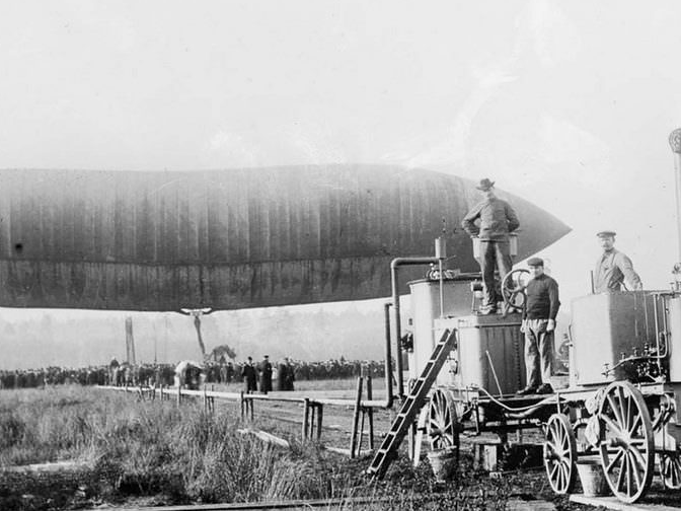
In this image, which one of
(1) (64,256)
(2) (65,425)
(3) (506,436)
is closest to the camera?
(3) (506,436)

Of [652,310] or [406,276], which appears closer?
[652,310]

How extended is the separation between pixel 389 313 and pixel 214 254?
53.9ft

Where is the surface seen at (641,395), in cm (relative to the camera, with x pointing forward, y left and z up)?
(799, -255, -119)

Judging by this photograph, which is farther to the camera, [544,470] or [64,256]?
[64,256]

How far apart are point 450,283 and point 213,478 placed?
4.38 meters

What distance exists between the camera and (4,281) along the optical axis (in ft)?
93.3

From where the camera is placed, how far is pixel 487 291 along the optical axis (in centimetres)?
1164

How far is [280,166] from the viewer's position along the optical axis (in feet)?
99.7

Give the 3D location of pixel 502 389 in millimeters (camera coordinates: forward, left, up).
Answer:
(11295, -1923, -1596)

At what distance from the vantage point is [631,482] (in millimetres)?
8513

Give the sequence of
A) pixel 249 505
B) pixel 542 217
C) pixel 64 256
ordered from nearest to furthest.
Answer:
1. pixel 249 505
2. pixel 64 256
3. pixel 542 217

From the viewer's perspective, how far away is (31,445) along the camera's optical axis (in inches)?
638

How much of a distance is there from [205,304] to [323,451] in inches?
622

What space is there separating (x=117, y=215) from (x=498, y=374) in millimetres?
19386

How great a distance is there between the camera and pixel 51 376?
189 ft

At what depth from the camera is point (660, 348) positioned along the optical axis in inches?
342

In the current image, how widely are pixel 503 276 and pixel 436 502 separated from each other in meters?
5.42

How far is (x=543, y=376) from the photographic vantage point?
35.3 ft

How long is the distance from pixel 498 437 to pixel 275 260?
711 inches

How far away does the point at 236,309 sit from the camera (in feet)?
99.6

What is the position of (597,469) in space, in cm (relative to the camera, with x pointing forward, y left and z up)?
(893, -242, -202)

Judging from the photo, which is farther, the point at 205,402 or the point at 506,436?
the point at 205,402
